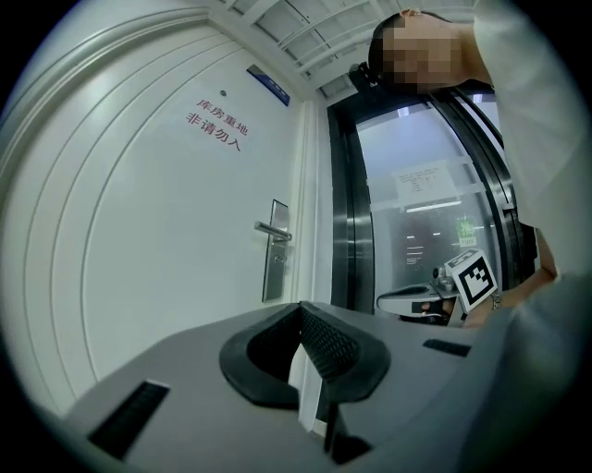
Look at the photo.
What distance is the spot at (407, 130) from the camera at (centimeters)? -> 68.1
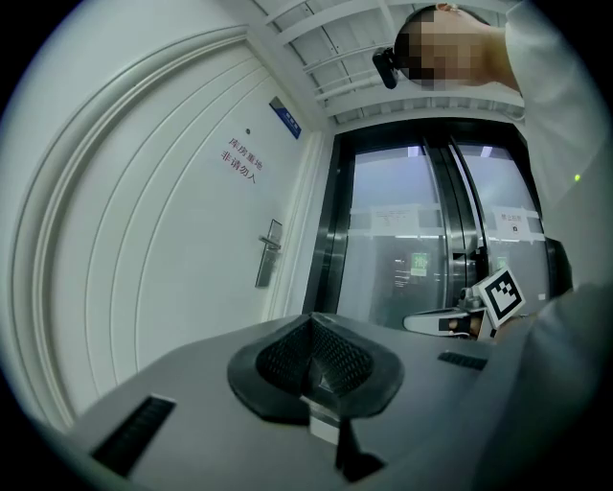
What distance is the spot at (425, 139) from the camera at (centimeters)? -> 86.1
